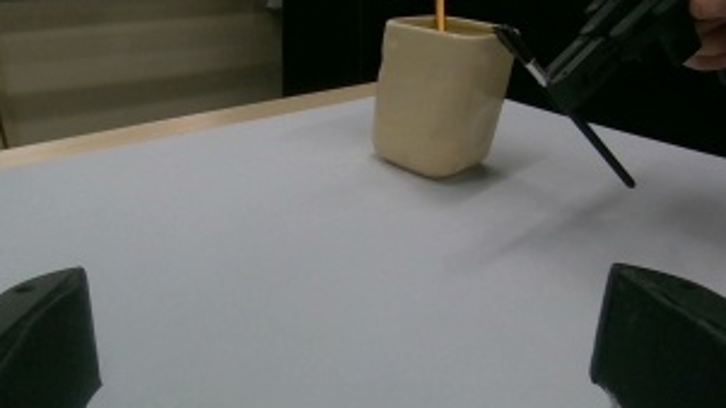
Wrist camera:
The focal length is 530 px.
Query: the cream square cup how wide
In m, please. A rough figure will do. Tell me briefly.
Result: Just about 0.10 m.
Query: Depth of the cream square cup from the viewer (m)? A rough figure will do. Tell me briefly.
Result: 0.37 m.
